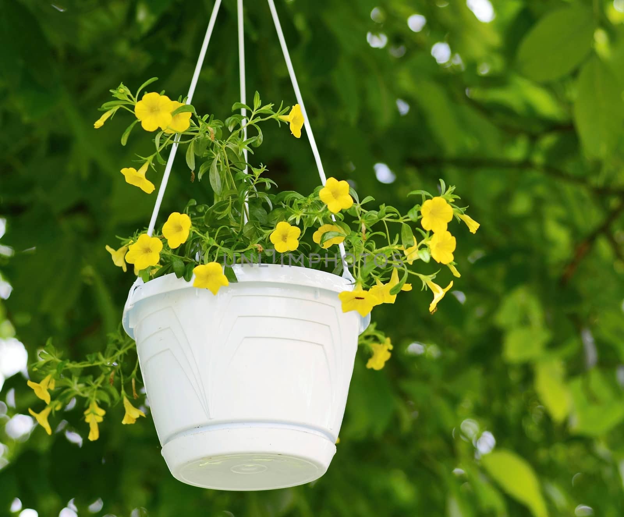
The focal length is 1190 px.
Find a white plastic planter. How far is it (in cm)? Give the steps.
Location: (245, 373)
Endpoints: (219, 291), (284, 485)
Size in the image = sqrt((284 - 219)^2 + (485 - 291)^2) = 205 px
Real size ≈ 20.5 cm
Distance from the camera = focal length * real size / size in the image = 1190 * 20.5 / 205 = 119.0 cm
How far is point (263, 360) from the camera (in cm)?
117.6
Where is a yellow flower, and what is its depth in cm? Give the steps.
Location: (154, 111)
Endpoints: (153, 92), (154, 130)
Size in the image = sqrt((154 - 153)^2 + (130 - 92)^2) = 38 px
Real size ≈ 3.7 cm
Distance from the camera = focal length * real size / size in the image = 1190 * 3.7 / 38 = 115.9 cm
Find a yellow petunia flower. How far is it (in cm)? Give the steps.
Location: (358, 300)
Endpoints: (338, 298), (381, 302)
Size in the image = sqrt((381 - 338)^2 + (302 - 298)^2) = 43 px
Real size ≈ 4.2 cm
Distance from the camera = focal length * real size / size in the image = 1190 * 4.2 / 43 = 116.2 cm
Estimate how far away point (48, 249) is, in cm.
194.9
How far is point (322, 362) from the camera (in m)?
1.207
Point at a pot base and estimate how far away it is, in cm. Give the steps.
Location: (248, 457)
Endpoints: (165, 458), (333, 454)
Size in the image = sqrt((333 - 165)^2 + (458 - 454)^2) = 168 px
Real size ≈ 17.1 cm
Distance from the camera = focal length * real size / size in the image = 1190 * 17.1 / 168 = 121.1 cm
